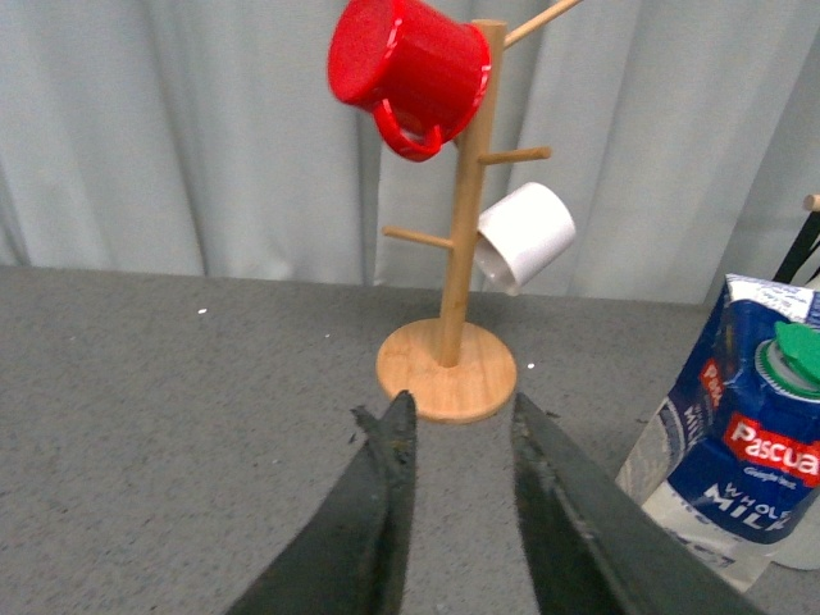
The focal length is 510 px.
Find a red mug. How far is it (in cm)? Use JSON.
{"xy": [408, 67], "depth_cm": 26.7}
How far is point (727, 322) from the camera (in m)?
0.251
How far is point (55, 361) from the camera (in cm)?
46.6
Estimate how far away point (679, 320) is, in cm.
57.5
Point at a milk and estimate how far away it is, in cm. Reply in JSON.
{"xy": [743, 449], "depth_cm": 22.1}
